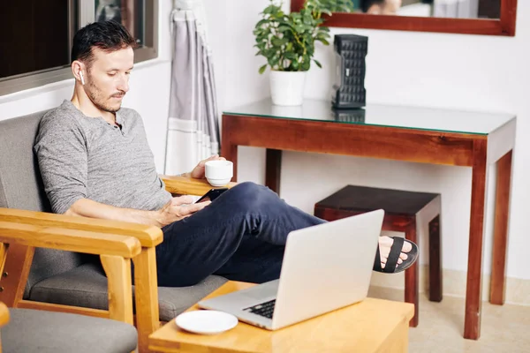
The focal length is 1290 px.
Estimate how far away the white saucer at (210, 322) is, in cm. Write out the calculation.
Endpoints: (174, 322), (238, 322)
Actual size ≈ 14.0 cm
Size in pixels = 238 - 174 = 64 px
Distance from the camera = focal length · actual size / size in pixels = 1290 · 14.0 / 64 = 282.2 cm
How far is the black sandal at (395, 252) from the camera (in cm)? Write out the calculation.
Endpoints: (375, 255), (417, 255)
Actual size ≈ 11.9 cm
Size in pixels = 417 - 375 = 42 px
Distance from the camera = focal length · actual size / size in pixels = 1290 · 11.9 / 42 = 365.5 cm
